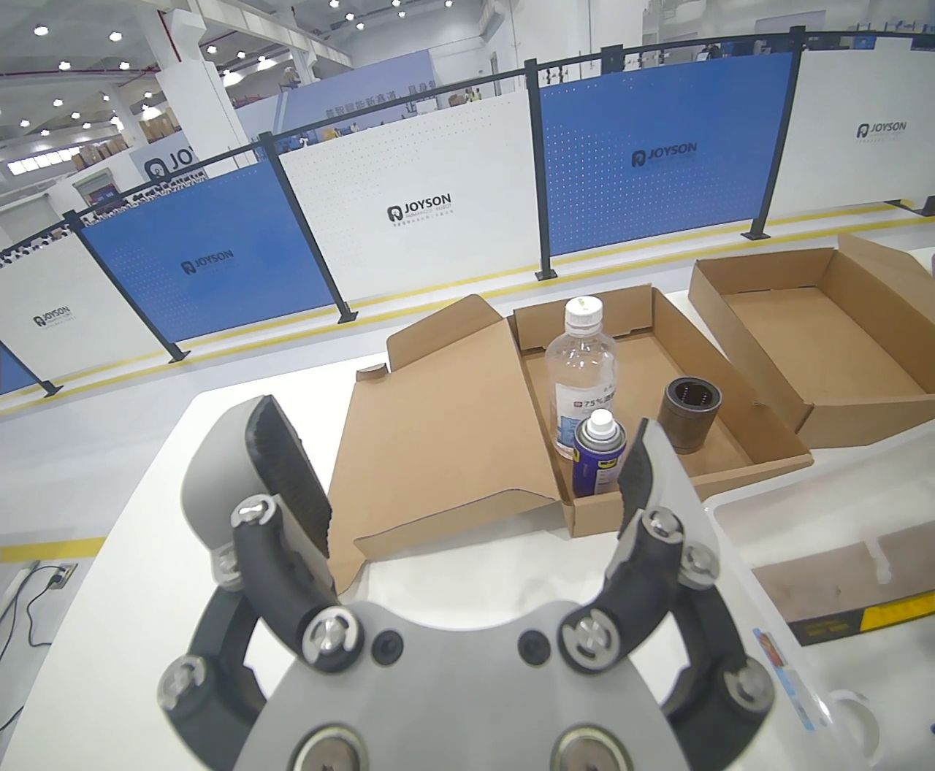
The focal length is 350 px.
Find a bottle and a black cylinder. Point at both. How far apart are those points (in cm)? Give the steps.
Bottle: pixel (581, 380), depth ≈ 31.3 cm
Black cylinder: pixel (690, 412), depth ≈ 33.2 cm
Offset in the image plane ≈ 11.8 cm
Depth offset = 33.2 - 31.3 = 1.9 cm
Total distance = √(offset in the image plane² + depth offset²) = √(11.8² + 1.9²) = 12.0 cm
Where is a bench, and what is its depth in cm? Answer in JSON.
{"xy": [146, 545], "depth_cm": 43.0}
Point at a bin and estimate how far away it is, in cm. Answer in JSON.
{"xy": [738, 504], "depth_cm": 24.5}
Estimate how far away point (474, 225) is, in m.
2.226
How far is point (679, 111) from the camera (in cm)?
181.7
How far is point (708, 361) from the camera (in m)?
0.404
